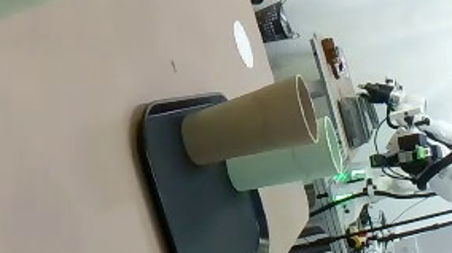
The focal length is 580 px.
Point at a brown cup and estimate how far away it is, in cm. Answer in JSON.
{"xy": [271, 118], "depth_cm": 66.9}
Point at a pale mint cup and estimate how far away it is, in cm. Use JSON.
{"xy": [306, 163], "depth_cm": 80.4}
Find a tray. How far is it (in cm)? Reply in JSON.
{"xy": [214, 225], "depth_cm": 73.9}
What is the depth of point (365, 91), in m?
2.707
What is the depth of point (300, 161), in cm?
80.4
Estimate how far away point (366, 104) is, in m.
2.802
